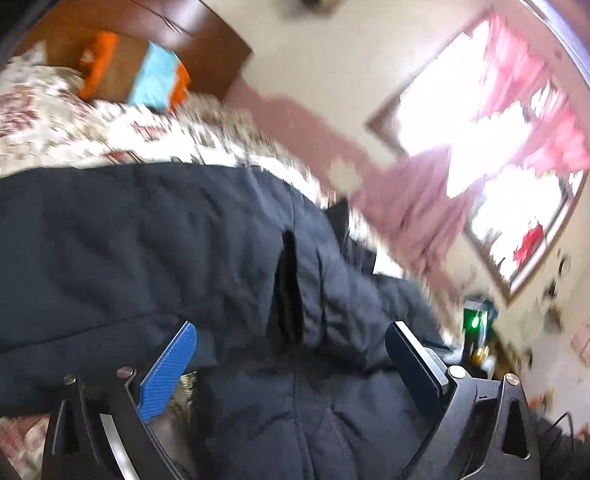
Point <152, 376> is at a depth of 5.9 cm.
The z-distance from the camera to point <350, 127> is 121.7 cm.
The estimated depth of point <205, 72> from the camera is 91.8 cm.
Measured from the camera, the farther of point <163, 194> and point <412, 310> is point <412, 310>.
